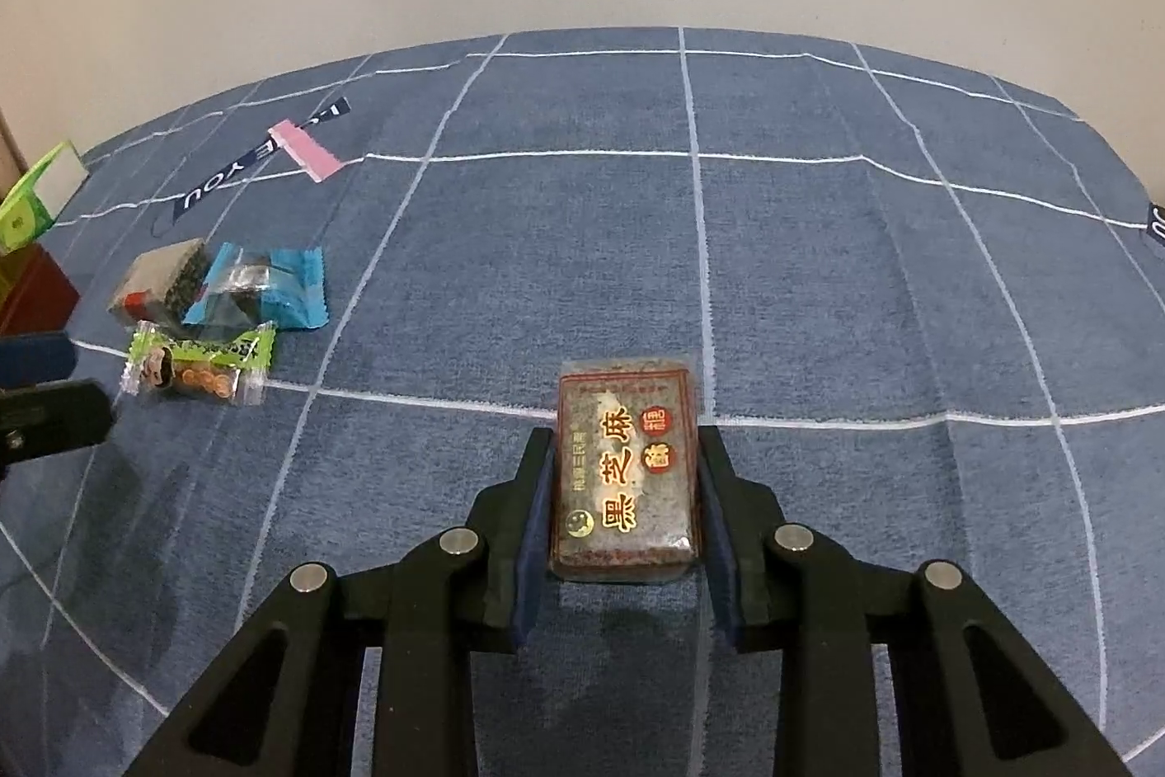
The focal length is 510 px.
The real width of the brown snack pack at (x=627, y=433) is roughly 2.9 centimetres.
Looking through the camera, the brown snack pack at (x=627, y=433) is about 10.9 centimetres away.
Comparing the pink strip at (x=320, y=165) and the blue pack at (x=251, y=288), the smaller distance from the camera belongs to the blue pack.
